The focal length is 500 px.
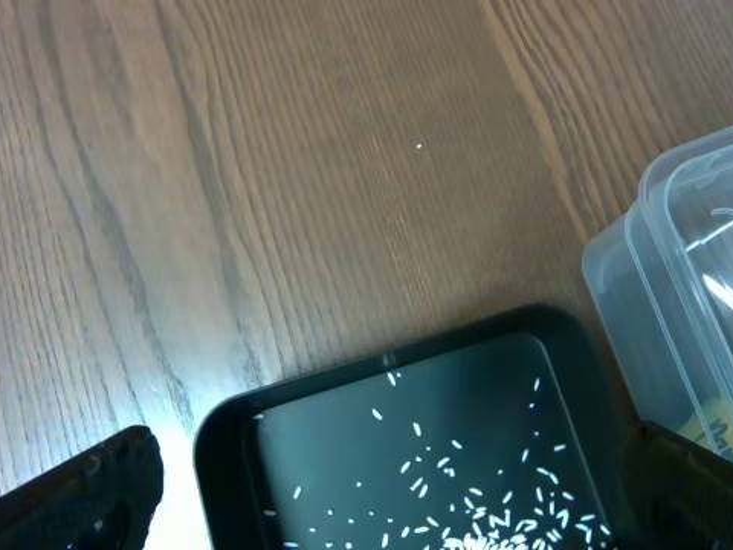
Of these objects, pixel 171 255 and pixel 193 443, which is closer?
pixel 193 443

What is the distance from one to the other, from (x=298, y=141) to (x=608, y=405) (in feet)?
0.718

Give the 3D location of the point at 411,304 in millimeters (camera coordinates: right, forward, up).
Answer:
(25, 271, -16)

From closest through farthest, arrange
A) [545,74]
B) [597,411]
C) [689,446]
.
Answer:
[689,446] → [597,411] → [545,74]

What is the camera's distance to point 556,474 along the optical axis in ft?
0.818

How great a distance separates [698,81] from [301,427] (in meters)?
0.305

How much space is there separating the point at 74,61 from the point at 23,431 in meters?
0.217

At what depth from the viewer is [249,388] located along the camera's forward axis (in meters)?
0.266

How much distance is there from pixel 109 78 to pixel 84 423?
20.1 cm

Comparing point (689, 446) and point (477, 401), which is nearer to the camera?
point (689, 446)

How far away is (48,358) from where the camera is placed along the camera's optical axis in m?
0.275

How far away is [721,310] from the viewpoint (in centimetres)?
25.9

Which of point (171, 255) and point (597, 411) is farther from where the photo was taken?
point (171, 255)

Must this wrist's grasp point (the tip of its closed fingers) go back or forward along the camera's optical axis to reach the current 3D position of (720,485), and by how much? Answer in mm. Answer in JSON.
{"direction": "back", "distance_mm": 30}

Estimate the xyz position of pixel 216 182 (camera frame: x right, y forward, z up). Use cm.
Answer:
(-8.6, 28.9, 5.3)

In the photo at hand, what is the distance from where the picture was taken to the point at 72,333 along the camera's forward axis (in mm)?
276

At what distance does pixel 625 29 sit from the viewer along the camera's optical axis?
29.5 centimetres

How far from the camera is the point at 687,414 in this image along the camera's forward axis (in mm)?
197

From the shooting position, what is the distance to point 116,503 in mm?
86

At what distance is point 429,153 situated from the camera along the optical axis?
0.286 m

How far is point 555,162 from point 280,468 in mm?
226

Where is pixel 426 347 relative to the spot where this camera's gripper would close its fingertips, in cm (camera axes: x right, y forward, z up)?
(2.9, 16.5, -0.4)

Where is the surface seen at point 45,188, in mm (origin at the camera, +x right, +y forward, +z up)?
(-186, 293, 50)

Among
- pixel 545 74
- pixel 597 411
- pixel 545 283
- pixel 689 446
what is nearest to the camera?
pixel 689 446

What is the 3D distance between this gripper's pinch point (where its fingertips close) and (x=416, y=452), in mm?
171

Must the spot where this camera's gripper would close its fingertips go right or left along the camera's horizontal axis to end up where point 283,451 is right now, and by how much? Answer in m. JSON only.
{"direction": "left", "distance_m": 0.046}

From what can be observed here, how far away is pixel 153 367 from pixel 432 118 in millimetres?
210
